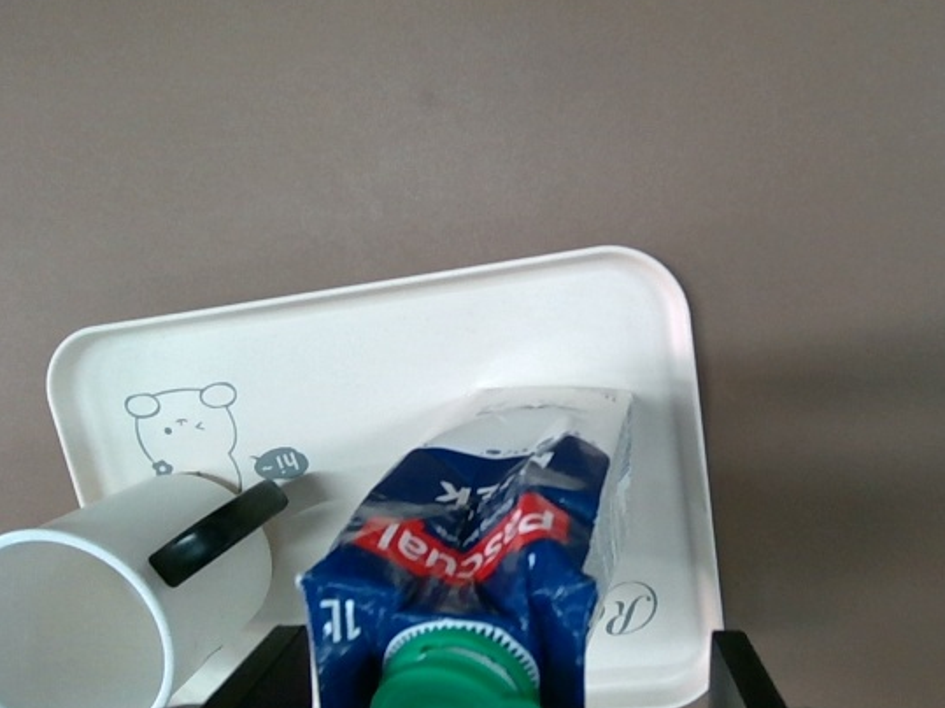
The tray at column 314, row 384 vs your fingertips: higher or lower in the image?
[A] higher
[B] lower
A
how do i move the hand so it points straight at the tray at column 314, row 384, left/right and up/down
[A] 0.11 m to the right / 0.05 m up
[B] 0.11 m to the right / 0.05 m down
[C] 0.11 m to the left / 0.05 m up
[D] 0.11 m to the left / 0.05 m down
C
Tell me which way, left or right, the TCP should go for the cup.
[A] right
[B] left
B
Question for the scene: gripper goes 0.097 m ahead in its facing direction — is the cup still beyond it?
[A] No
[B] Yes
B
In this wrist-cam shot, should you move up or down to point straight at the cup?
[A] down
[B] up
A
